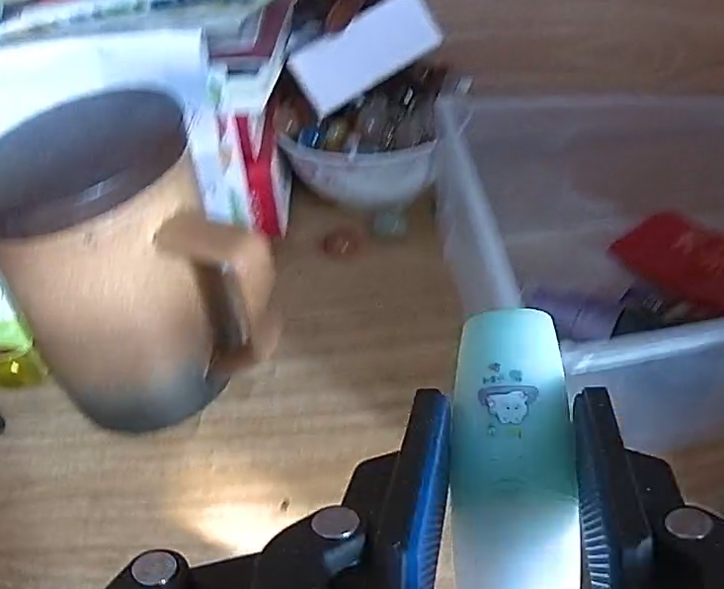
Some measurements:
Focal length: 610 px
Depth check: which is nearer the camera, the surface at [60, 134] or the surface at [223, 362]? surface at [60, 134]
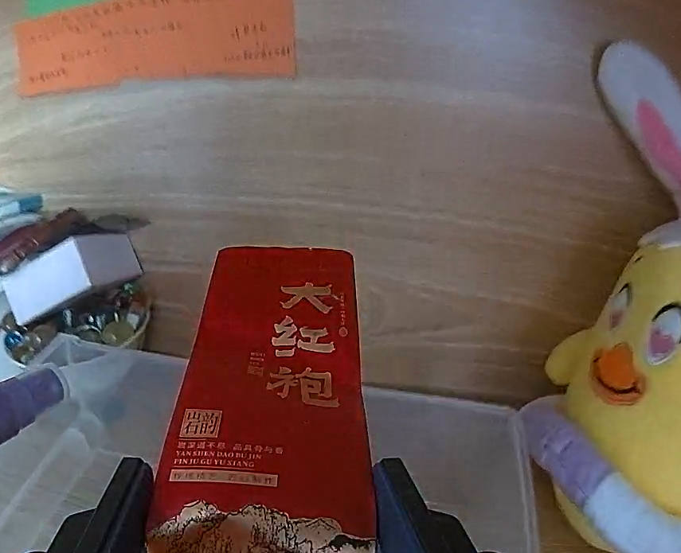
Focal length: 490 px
Depth check: which is nearer the camera, the surface at [508, 98] or the surface at [521, 368]? surface at [508, 98]
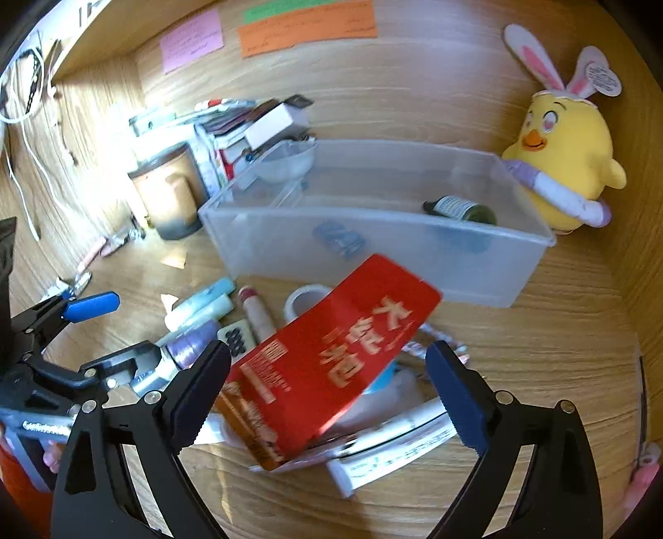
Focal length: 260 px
Depth check: which is nearer the camera, the surface at [226, 223] or the surface at [279, 449]? surface at [279, 449]
